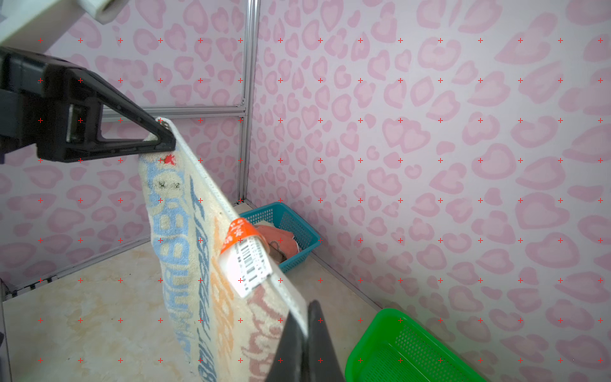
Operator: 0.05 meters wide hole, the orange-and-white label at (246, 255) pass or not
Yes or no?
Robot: Yes
